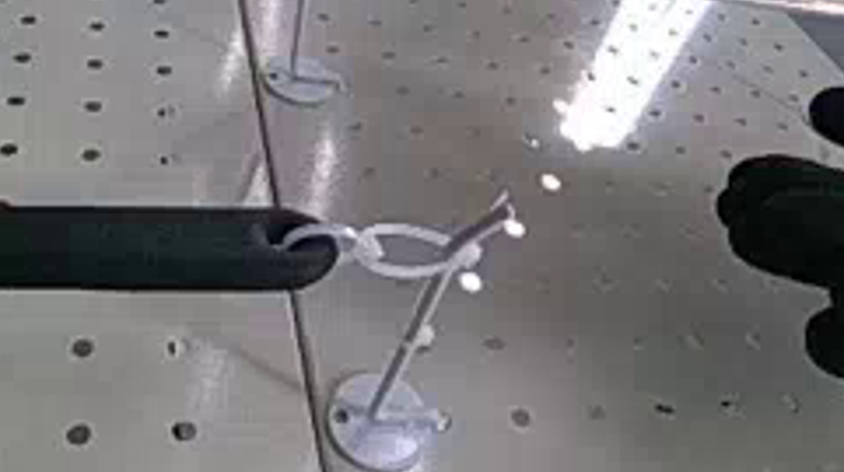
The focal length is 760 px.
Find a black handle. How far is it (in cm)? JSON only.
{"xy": [134, 249], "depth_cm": 14.3}
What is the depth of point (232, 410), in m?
0.23
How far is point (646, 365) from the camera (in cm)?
28.1
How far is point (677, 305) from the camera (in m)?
0.31
